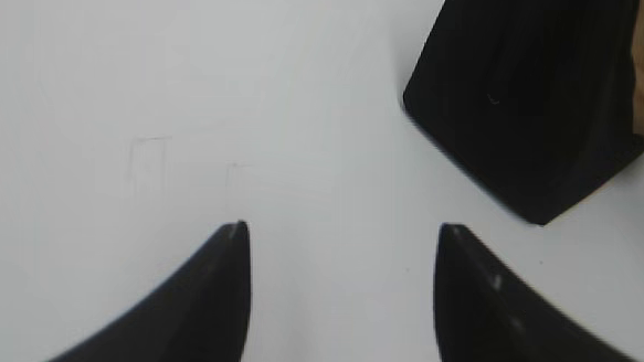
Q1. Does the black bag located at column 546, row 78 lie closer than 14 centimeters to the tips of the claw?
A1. no

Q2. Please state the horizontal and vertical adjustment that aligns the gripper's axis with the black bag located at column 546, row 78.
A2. right 13.0 centimeters; down 2.5 centimeters

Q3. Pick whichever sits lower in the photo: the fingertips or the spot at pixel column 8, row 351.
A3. the spot at pixel column 8, row 351

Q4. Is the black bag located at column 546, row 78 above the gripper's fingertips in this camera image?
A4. yes

